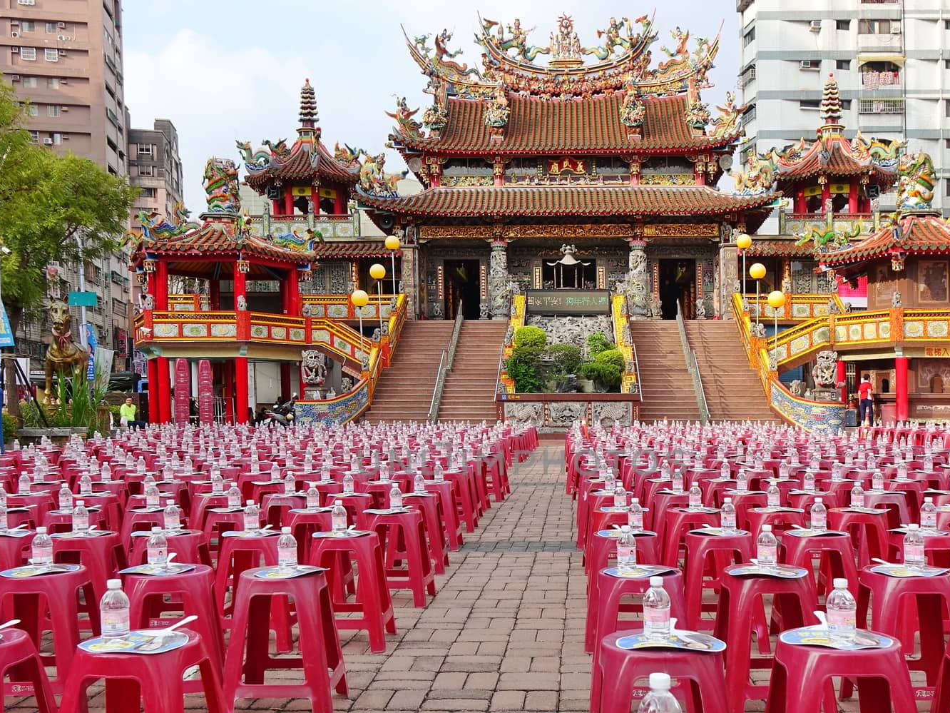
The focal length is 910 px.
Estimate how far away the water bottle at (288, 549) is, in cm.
466.8
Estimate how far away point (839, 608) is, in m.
3.227
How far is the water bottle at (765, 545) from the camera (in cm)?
440.6
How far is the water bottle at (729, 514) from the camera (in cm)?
575.0
